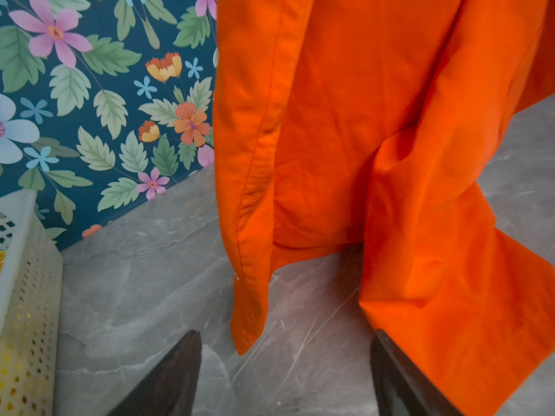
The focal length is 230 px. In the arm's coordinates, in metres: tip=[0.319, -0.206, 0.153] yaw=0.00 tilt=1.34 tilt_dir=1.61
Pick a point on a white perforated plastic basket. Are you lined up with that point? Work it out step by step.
White perforated plastic basket: pixel (12, 366)
Going straight down, the gripper lands: below the picture
Offset right in the picture ≈ -0.240 m
Offset up in the picture ≈ 0.033 m
Picture right, in the arm's axes = (cos(yaw), sin(yaw)) = (cos(0.00), sin(0.00)) = (1.000, 0.000)
Picture up, in the arm's axes = (-sin(yaw), cos(yaw)) = (0.000, 1.000)
Move = offset right × picture right + offset up × picture up = -0.240 × (1.000, 0.000) + 0.033 × (0.000, 1.000) = (-0.240, 0.033) m
New position = tip + move = (0.319, -0.206) + (-0.240, 0.033) = (0.079, -0.173) m
Distance to move = √((-0.240)² + 0.033²) = 0.242 m
Lined up (within 0.02 m)? 0.242 ≥ 0.02, so no
